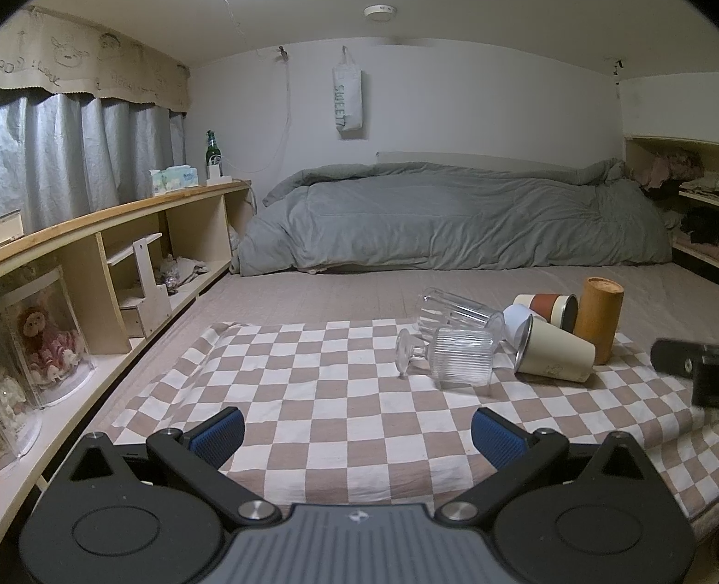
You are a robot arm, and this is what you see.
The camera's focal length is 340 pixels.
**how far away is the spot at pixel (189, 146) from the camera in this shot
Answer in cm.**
137.9

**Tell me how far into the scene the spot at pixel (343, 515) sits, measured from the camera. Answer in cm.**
5.6

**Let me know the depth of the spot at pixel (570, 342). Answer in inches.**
15.4

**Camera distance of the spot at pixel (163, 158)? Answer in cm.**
118.1

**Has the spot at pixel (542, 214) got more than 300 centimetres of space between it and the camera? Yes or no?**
no

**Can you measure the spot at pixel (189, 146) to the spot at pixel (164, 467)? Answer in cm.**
167.7

